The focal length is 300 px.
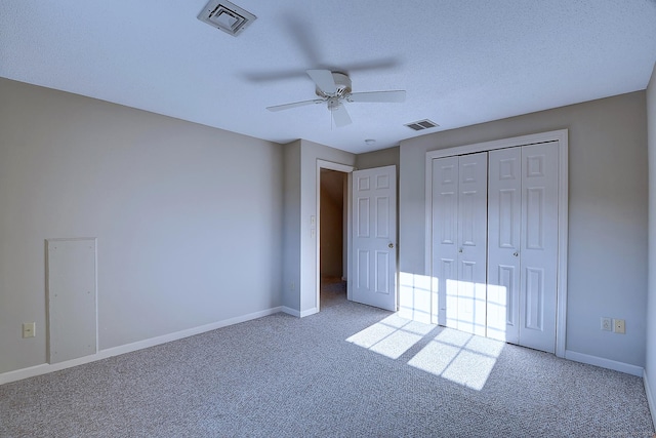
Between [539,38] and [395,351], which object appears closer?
[539,38]

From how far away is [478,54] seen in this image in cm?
200

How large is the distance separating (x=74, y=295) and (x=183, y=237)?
1063 mm

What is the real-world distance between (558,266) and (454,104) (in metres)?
1.85

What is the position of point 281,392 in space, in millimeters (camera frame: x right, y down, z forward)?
(-356, 1321, 2266)

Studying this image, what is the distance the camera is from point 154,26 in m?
1.73

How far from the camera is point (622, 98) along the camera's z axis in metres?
2.57

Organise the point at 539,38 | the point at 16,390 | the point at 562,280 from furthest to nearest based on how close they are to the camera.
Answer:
the point at 562,280, the point at 16,390, the point at 539,38

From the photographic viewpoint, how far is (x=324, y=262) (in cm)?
692

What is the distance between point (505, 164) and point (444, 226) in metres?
0.94

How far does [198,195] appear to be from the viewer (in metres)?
3.47

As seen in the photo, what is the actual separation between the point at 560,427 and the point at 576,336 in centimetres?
124

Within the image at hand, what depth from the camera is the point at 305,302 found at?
412 cm

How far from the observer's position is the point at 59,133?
102 inches

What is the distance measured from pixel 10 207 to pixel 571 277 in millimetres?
4894

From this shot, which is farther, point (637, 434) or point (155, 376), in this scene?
point (155, 376)

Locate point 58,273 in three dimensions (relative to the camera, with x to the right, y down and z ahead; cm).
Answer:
(-234, 47, 258)

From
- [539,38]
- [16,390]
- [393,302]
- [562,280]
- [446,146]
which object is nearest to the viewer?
[539,38]

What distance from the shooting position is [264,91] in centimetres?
257

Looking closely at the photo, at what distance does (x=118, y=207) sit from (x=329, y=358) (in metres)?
2.51

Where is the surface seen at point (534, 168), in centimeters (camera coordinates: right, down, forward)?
(209, -51, 300)

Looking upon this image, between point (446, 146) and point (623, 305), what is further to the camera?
point (446, 146)

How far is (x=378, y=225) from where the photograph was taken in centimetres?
448
